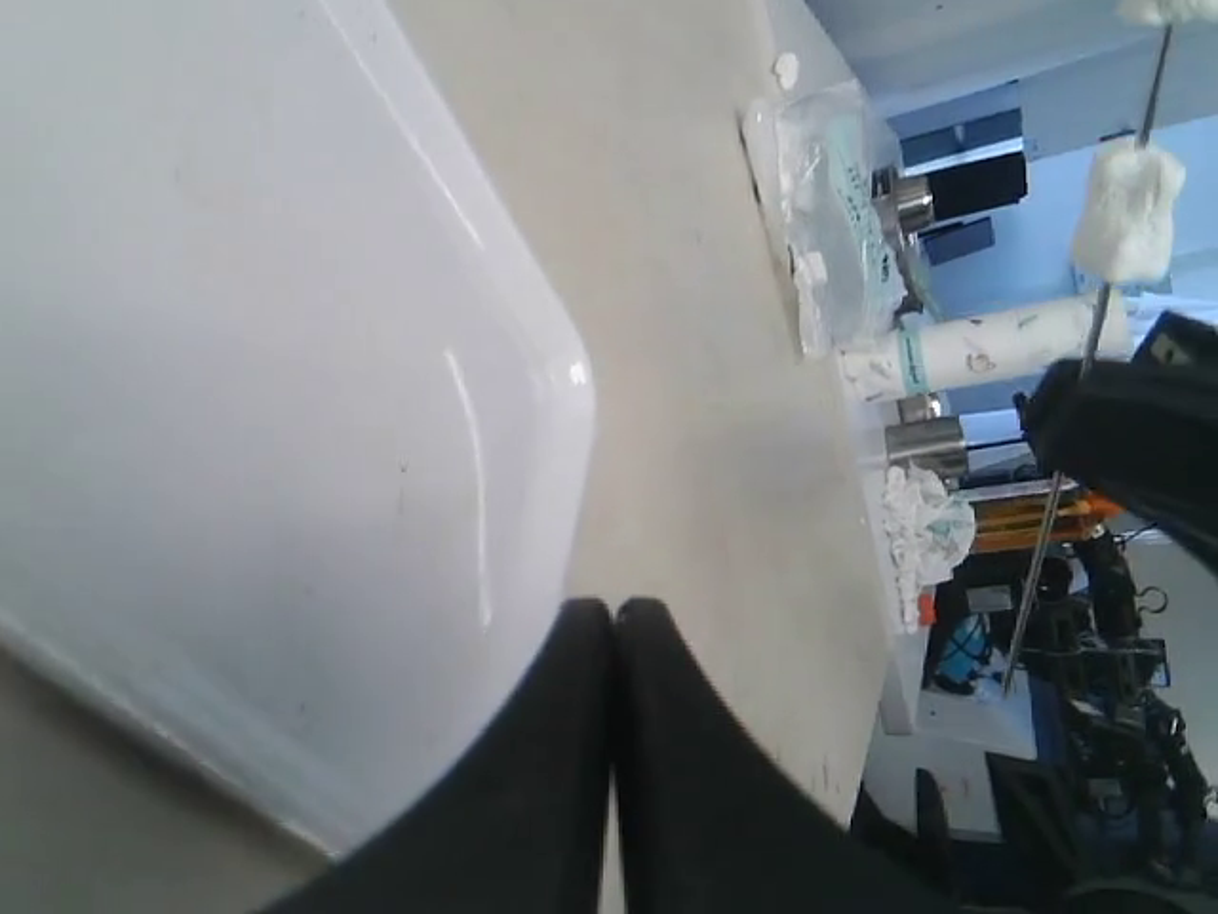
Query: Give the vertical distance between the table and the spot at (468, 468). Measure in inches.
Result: 0.0 inches
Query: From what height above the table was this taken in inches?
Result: 5.8 inches
